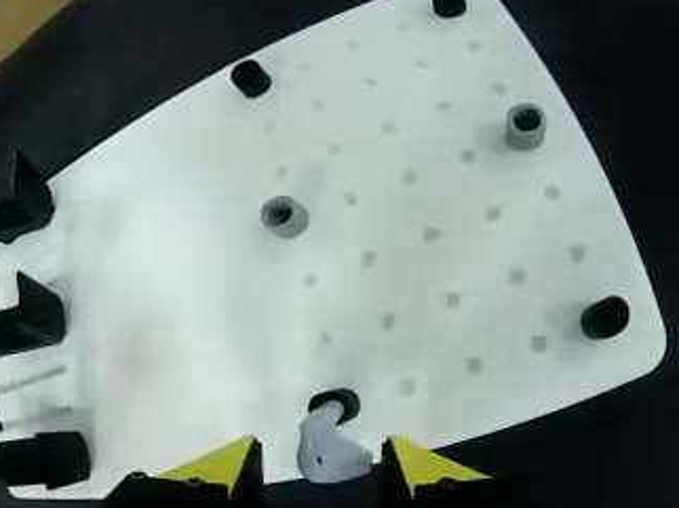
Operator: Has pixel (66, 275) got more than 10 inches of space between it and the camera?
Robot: No.
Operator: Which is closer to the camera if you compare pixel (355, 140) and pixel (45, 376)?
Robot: Pixel (355, 140).
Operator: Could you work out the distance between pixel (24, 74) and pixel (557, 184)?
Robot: 13.9 inches.
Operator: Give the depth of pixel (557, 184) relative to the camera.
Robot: 4.8 inches.
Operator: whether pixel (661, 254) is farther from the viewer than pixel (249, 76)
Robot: No.
